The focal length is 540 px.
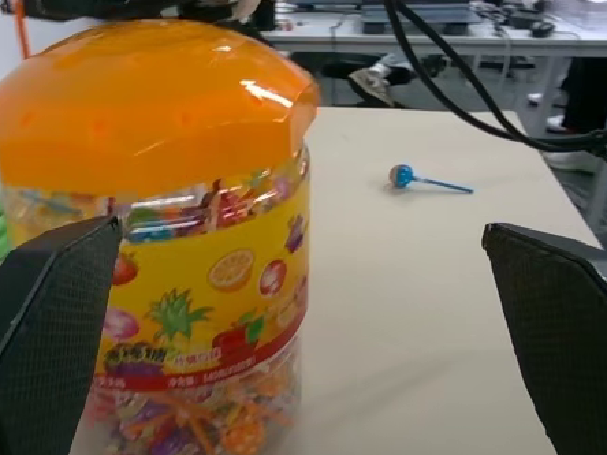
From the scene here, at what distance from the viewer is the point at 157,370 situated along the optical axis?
219mm

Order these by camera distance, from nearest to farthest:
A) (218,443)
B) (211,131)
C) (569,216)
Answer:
1. (211,131)
2. (218,443)
3. (569,216)

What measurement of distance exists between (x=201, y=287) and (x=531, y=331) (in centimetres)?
13.4

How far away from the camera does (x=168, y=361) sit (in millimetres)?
216

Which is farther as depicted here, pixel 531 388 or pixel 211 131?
pixel 211 131

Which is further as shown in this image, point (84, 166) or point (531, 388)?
point (84, 166)

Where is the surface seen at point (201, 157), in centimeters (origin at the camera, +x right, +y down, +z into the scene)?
(-3.5, -2.4, 18.1)

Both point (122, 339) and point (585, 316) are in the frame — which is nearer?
point (585, 316)

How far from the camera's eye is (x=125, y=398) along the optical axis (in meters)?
0.232

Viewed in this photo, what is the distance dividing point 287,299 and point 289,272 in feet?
0.043

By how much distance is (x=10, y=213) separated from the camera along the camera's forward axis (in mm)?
208

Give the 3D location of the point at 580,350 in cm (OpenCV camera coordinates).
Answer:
(3.7, 1.7, 7.6)

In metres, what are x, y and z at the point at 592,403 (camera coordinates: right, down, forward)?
(0.038, 0.023, 0.074)

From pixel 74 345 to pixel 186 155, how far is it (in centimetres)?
11.2

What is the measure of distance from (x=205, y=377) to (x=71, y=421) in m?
0.155

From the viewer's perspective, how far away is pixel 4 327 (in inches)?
2.37

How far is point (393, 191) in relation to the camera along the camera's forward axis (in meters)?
0.545

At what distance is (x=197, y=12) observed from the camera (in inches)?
9.97

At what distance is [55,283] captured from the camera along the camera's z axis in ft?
0.228

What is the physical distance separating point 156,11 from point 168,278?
0.125 metres

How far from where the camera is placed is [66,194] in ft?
0.626

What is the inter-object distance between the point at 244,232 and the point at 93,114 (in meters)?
0.067

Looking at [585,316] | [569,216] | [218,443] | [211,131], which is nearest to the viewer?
[585,316]
